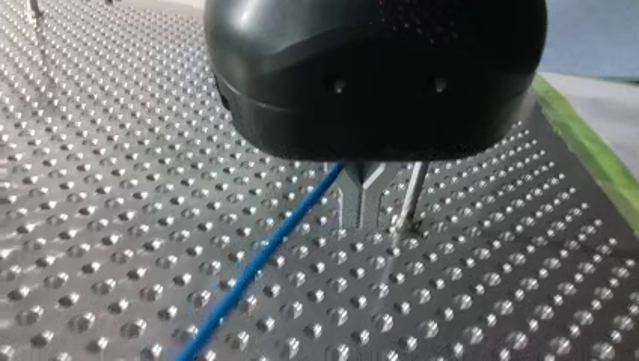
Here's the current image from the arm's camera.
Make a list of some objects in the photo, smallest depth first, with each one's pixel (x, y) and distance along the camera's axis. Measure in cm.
- metal post: [404, 220]; 26.3 cm
- green tape: [603, 164]; 38.3 cm

